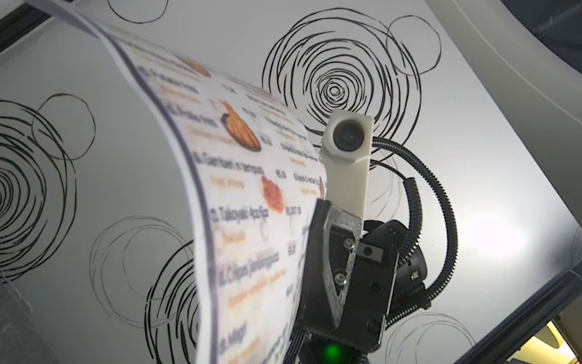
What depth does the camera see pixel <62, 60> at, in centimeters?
71.5 centimeters.
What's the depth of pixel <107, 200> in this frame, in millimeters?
729 millimeters.
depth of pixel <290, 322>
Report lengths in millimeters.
133 millimeters.
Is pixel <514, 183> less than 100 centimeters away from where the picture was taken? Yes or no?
Yes.
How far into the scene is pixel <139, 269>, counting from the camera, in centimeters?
73.6 centimeters.
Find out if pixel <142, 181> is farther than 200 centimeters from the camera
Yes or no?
No.
